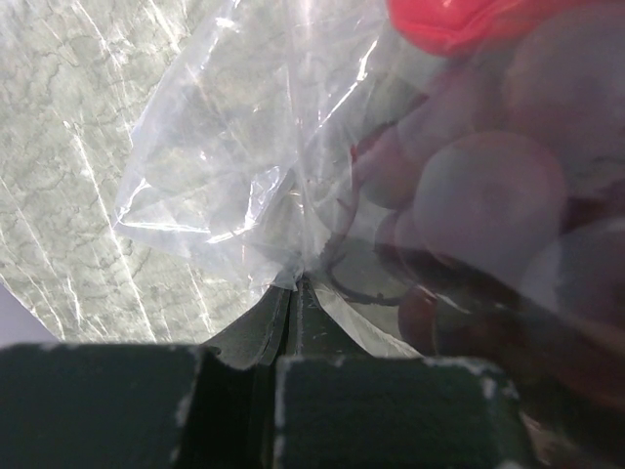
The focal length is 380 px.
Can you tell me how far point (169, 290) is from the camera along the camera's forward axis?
0.180 m

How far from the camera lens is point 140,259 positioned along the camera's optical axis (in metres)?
0.173

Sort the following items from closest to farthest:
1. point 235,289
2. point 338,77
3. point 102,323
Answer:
point 338,77 < point 235,289 < point 102,323

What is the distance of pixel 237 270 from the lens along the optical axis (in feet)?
0.521

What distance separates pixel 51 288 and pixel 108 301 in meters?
0.039

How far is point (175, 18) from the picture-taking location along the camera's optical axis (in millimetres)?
106

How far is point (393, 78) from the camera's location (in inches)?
3.95

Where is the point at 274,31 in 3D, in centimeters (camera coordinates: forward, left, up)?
(10.1, 1.0, 5.5)

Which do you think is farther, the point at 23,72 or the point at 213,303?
the point at 213,303

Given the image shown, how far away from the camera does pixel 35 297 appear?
0.727ft

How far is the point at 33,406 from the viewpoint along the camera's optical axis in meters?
0.030

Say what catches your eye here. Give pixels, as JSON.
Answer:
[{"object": "clear bag", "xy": [234, 176]}]

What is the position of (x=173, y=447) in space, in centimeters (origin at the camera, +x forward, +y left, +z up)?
(3.1, 1.1, -1.7)

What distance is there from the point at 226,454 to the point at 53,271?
19.5 cm

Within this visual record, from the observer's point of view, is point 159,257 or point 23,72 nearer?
point 23,72

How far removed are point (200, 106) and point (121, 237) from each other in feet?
0.264

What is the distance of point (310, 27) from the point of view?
9.8 cm

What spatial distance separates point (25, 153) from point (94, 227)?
38 mm
